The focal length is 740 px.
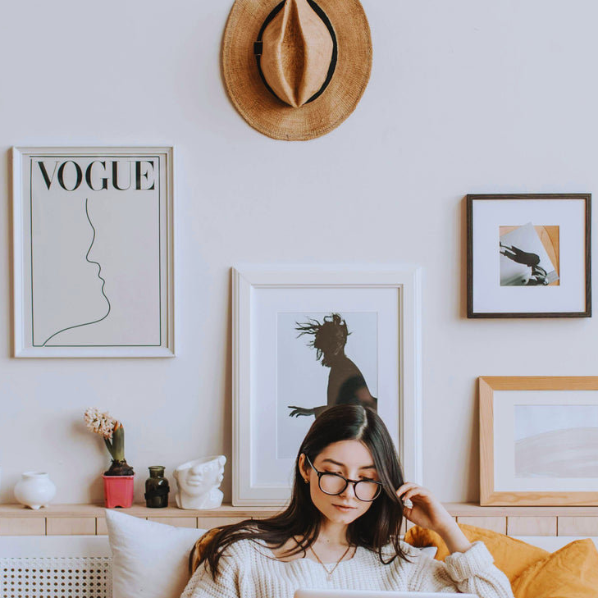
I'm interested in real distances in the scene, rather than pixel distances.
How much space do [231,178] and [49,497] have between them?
3.13 feet

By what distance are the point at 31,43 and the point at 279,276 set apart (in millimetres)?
903

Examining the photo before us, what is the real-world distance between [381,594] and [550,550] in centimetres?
84

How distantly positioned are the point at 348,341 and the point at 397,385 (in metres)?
0.18

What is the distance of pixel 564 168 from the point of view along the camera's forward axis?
6.42 feet

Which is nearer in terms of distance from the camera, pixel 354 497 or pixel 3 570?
pixel 354 497

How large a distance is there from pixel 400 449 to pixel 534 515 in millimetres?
378

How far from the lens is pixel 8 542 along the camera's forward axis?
1.87 m

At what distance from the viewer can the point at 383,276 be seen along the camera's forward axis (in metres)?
1.94

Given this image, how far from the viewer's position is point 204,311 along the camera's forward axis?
78.8 inches

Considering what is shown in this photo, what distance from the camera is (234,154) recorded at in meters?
2.02

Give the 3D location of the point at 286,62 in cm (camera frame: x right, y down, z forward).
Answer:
(-3, -61, 195)

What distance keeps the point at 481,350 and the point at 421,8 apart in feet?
3.03

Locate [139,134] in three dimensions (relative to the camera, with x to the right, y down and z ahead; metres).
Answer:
(-0.42, -0.43, 2.03)

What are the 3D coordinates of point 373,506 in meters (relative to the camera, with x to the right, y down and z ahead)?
(0.17, 0.47, 1.62)

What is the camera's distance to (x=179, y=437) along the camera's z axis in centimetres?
198

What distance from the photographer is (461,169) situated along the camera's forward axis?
1975mm

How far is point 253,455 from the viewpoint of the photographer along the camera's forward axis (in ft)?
6.32

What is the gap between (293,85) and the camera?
197 cm

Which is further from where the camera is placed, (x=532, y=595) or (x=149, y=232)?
(x=149, y=232)

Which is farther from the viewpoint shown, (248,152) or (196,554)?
(248,152)
